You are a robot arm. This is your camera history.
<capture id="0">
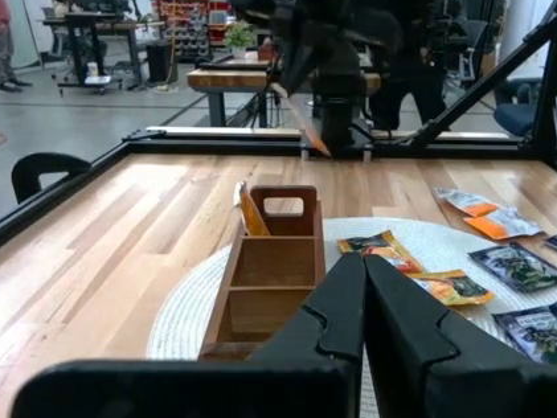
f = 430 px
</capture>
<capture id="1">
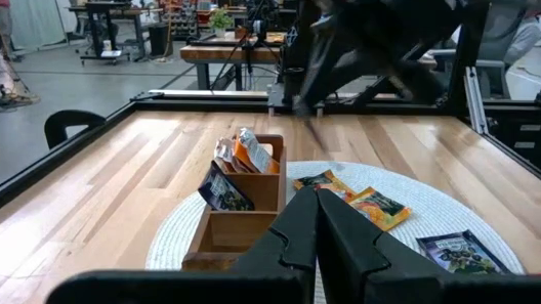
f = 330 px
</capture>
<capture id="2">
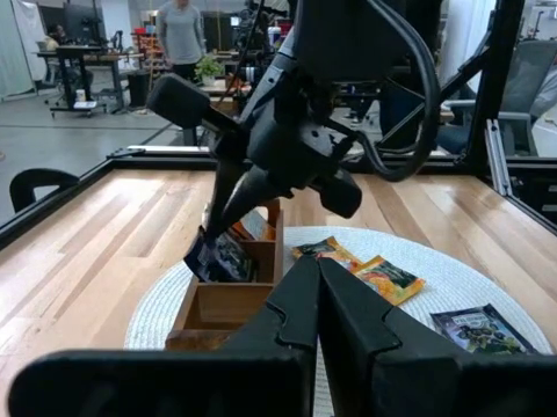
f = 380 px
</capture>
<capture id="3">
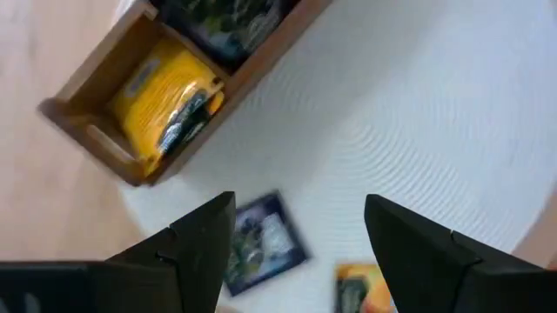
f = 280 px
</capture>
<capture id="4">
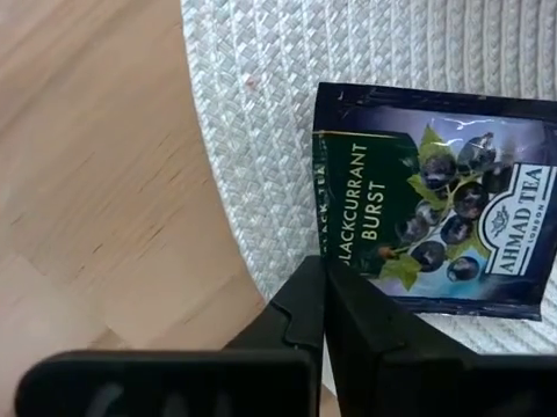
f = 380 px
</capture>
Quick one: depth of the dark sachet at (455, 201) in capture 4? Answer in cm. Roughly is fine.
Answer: 10 cm
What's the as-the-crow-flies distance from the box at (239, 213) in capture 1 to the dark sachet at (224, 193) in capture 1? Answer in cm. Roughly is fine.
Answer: 4 cm
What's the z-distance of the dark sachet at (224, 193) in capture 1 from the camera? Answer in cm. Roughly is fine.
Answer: 35 cm
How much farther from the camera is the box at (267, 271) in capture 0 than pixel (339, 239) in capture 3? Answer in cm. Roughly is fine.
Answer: 15 cm
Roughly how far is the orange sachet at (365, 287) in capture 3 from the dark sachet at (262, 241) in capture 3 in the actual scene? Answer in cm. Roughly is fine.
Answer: 9 cm
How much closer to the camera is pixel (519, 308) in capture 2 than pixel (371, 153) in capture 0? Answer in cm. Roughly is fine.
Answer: 37 cm
